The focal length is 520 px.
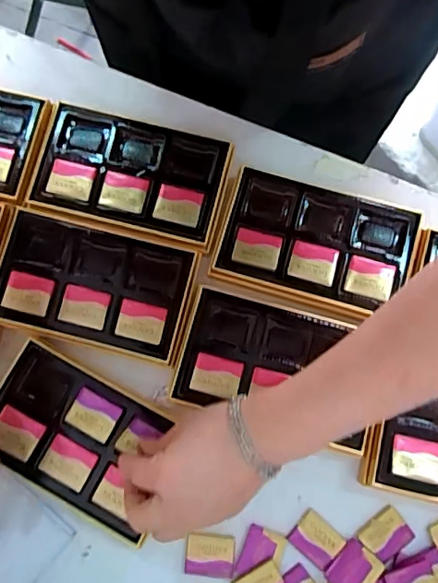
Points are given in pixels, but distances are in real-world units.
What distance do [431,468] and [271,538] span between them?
5.60 inches

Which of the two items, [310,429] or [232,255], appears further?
[232,255]

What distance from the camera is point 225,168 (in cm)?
47.3

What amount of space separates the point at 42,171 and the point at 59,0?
45.03 inches

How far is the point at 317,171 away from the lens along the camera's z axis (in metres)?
0.505

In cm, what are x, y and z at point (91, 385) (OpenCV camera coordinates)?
(-10.6, 7.8, 42.7)

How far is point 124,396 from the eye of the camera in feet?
1.401

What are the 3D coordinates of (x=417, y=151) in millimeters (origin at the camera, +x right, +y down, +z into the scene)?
(375, -265, 1012)

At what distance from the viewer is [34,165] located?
18.29 inches

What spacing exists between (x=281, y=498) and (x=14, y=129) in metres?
0.413

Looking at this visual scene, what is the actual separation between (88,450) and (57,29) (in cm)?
130.2

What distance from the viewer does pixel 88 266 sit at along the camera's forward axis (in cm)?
45.0

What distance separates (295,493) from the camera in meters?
0.446

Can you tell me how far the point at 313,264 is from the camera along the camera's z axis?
456mm

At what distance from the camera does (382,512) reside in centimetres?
44.3

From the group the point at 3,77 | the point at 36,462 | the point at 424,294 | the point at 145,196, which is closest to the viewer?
the point at 424,294

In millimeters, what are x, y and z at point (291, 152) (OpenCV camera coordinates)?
(69, -134, 509)

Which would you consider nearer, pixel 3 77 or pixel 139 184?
pixel 139 184

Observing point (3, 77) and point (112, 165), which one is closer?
point (112, 165)

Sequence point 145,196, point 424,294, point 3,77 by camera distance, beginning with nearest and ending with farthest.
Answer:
point 424,294 < point 145,196 < point 3,77

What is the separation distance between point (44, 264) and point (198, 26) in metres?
0.231

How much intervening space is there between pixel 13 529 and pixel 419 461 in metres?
0.334

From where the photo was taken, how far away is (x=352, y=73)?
0.485 meters
